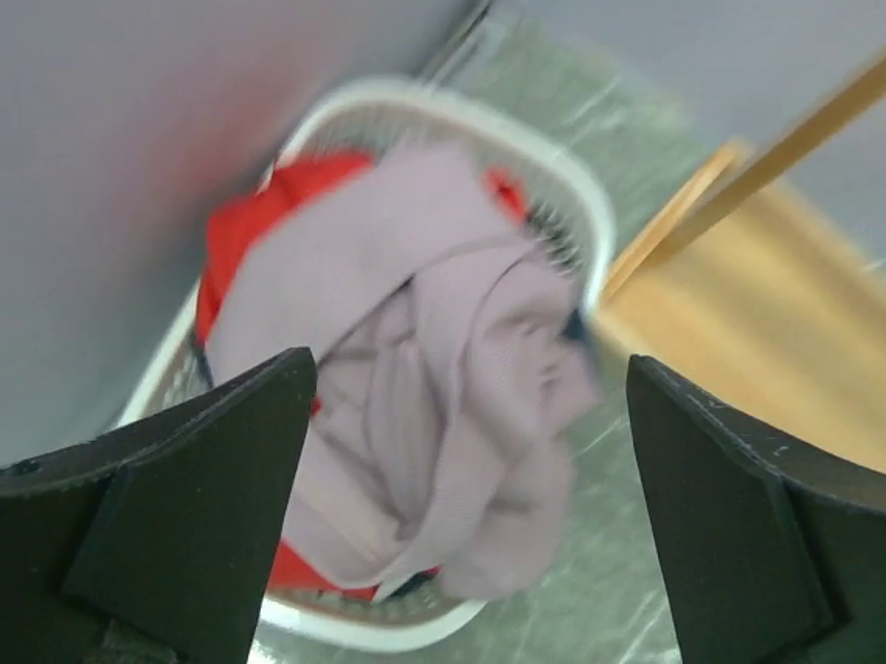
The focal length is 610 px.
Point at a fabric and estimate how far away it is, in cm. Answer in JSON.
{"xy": [432, 315], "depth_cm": 25.4}
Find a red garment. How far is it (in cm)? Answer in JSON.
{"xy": [245, 217], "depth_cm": 33.9}
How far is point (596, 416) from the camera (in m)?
0.496
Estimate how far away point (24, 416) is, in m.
0.340
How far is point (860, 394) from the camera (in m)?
0.557
